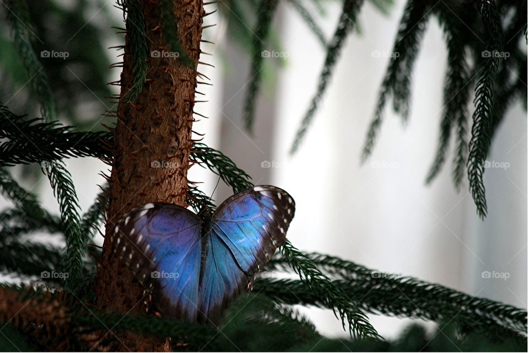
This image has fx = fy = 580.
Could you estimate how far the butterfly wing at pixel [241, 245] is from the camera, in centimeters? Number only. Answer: 31.1
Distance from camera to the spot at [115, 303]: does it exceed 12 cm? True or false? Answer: True
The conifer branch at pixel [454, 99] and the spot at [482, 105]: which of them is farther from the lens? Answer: conifer branch at pixel [454, 99]
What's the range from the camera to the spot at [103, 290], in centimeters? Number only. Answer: 29.9
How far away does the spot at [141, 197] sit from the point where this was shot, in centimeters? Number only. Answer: 30.2
